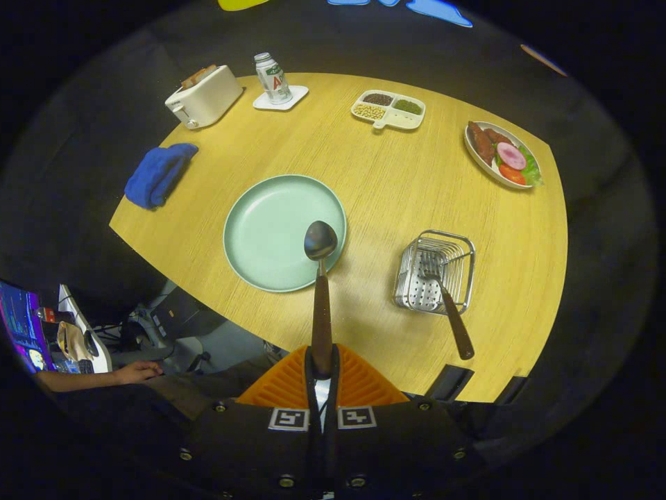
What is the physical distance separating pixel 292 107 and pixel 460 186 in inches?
17.87

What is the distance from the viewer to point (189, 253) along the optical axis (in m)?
0.38

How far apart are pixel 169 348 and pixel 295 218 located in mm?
1428

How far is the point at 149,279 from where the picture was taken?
1.02 meters

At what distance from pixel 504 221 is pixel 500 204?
4.1cm

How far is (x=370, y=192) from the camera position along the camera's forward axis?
37.2 centimetres

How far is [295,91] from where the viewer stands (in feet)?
1.58

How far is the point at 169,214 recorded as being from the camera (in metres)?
0.42

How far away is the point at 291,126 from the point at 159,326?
1.05 metres

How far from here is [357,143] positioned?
0.41 meters

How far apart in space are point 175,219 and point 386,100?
590mm

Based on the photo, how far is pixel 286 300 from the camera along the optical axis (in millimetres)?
334

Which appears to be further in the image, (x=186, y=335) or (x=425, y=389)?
(x=186, y=335)

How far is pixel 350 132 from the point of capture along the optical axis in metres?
0.42

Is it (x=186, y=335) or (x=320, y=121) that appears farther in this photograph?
(x=186, y=335)

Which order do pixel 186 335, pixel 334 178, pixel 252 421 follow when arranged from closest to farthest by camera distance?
1. pixel 252 421
2. pixel 334 178
3. pixel 186 335

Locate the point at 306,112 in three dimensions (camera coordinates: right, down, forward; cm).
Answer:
(-5.6, -38.5, 45.7)

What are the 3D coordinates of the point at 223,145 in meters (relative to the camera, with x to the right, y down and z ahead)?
(-0.265, -0.301, 0.460)

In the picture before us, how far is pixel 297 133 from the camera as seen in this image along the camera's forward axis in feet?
1.43

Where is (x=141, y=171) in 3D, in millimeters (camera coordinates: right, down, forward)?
(-479, -239, 391)

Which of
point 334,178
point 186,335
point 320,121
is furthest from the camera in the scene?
point 186,335

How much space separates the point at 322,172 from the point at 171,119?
0.74m

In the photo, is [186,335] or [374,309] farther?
[186,335]
